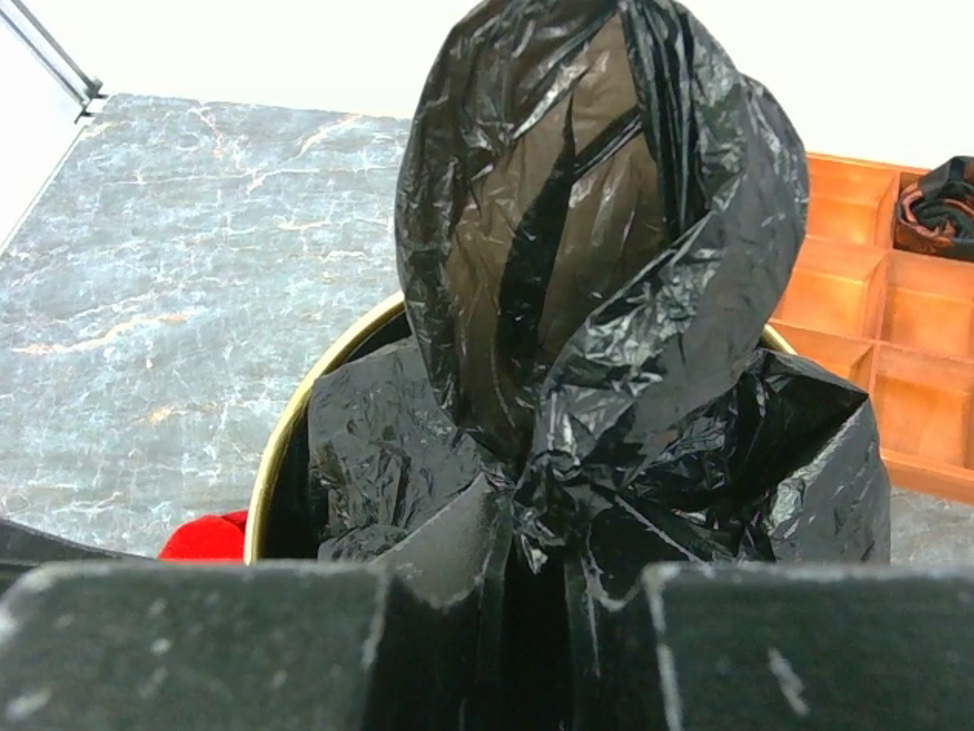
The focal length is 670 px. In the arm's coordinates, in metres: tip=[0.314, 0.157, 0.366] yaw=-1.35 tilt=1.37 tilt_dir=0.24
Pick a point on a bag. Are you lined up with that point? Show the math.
Bag: at (589, 232)
Going straight down, the gripper lands at: (538, 447)
Offset right in the picture ~ 0.016 m
Offset up in the picture ~ 0.012 m
Picture right, in the arm's axes = (cos(yaw), sin(yaw)) = (cos(-1.35), sin(-1.35)) = (0.219, -0.976)
Picture up, in the arm's axes = (-sin(yaw), cos(yaw)) = (0.976, 0.219)
Move = offset right * picture right + offset up * picture up = 0.016 * (0.219, -0.976) + 0.012 * (0.976, 0.219) = (0.015, -0.013) m
New position = tip + move = (0.314, 0.157) + (0.015, -0.013) = (0.329, 0.144) m
Distance to move = sqrt(0.015**2 + (-0.013)**2) = 0.01985 m
Lined up (within 0.02 m)? 0.01985 < 0.02, so yes
